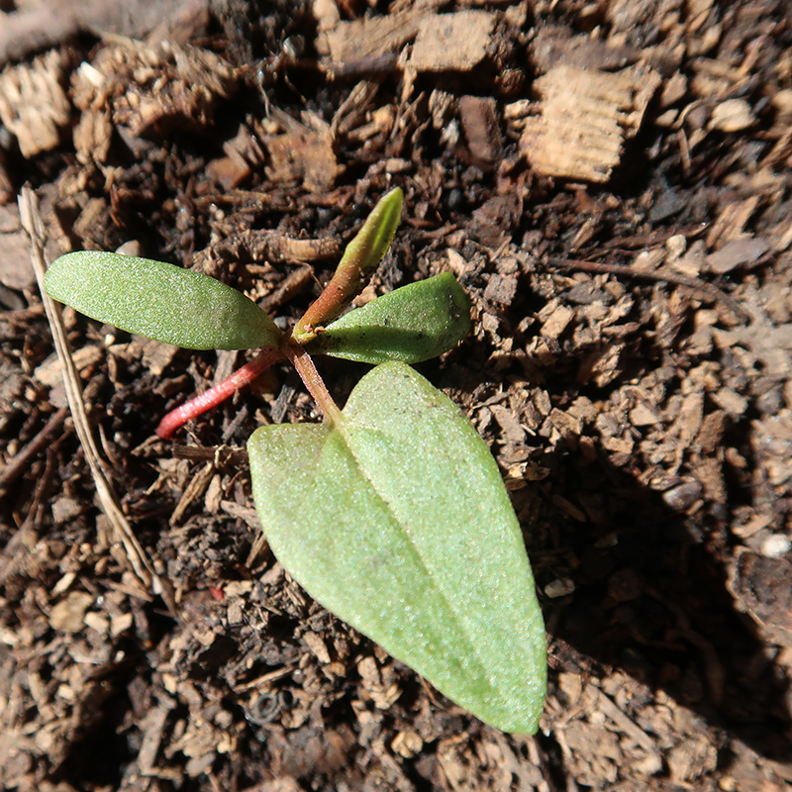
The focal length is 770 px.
In three-dimensional space, how far apart are the piece of bark near <585, 120> and the seedling near <361, 466>?

approx 1.4 in

In three-dimensional space, how far apart are the splintered wood piece near <146, 91> and the dry twig near <78, 401>?

approx 1.1 in

How wide does the hand have to open to take the piece of bark near <585, 120>?

Somewhere near 0.4 in.

Along whichever side is longest, how long is the dry twig near <78, 401>?

My estimate is 1.4 in.

Give me a length estimate for the splintered wood piece near <146, 91>.

It's 0.5 in long.

